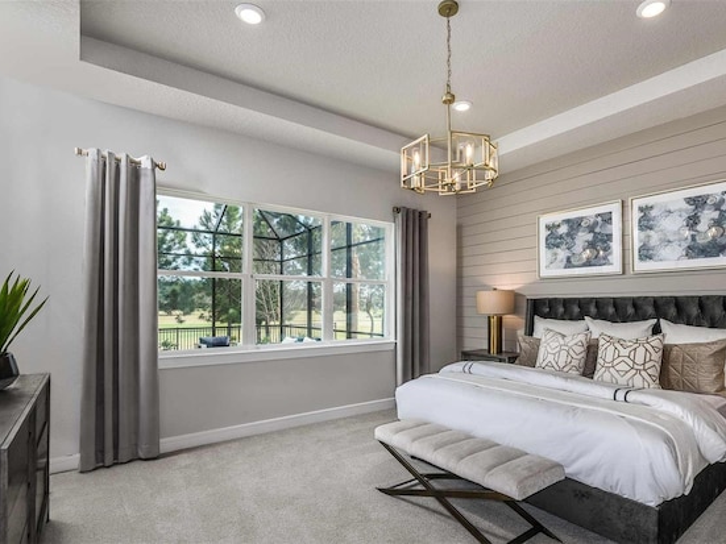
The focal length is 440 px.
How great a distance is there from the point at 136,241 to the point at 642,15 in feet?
12.4

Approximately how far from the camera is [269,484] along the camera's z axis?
2.97 m

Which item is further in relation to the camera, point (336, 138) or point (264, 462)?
point (336, 138)

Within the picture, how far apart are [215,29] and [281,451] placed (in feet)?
10.2

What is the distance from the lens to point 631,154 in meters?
4.01

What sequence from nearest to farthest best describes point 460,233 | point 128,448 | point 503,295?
point 128,448, point 503,295, point 460,233

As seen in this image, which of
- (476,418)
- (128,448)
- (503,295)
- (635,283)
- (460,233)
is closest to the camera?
(476,418)

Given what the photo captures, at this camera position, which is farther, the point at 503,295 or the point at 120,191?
the point at 503,295

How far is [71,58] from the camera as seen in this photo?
2.81 metres

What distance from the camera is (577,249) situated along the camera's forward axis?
4.40 m

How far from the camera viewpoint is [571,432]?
233cm

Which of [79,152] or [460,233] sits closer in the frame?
[79,152]

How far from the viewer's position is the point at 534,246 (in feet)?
15.8

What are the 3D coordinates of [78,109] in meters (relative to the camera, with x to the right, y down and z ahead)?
(-2.15, -1.23, 3.38)

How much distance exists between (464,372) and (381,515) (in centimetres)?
145

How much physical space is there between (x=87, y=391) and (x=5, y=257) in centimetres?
109

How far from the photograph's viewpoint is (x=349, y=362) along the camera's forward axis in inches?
189

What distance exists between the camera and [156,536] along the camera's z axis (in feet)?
7.70

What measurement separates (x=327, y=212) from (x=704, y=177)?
3.33 meters

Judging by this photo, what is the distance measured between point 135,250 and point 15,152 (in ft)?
3.32

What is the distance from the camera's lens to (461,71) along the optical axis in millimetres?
3326

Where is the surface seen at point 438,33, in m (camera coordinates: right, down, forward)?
(0.48, -1.53, 2.84)

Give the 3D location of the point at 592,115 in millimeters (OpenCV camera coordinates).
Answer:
(1984, -1356, 3811)
